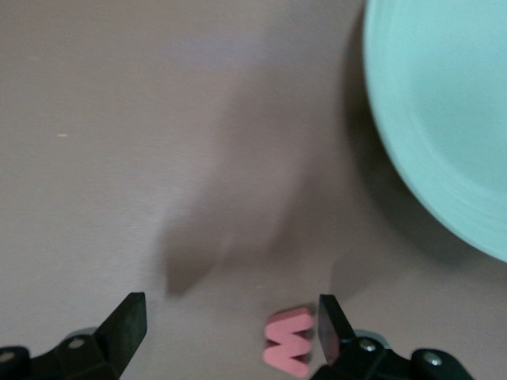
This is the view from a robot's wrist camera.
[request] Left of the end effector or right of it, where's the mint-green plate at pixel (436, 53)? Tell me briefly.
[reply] Hmm, right.
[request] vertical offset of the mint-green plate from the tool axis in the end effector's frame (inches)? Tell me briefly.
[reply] That's 4.9in up, gripper frame.
